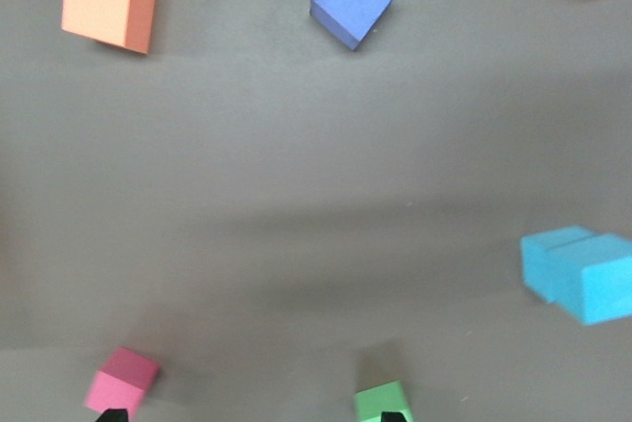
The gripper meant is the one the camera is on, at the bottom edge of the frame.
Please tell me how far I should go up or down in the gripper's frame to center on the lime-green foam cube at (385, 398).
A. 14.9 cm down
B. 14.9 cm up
A
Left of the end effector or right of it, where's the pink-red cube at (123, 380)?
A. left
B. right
A
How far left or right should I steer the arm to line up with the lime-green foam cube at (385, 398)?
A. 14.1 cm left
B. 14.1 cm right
B
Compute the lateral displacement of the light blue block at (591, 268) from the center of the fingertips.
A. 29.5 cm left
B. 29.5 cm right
B
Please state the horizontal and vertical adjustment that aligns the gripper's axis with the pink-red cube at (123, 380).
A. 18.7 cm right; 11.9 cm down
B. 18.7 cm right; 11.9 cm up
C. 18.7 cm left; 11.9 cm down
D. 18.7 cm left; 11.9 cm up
C
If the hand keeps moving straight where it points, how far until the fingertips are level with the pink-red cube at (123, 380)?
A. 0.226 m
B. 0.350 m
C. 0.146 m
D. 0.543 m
B
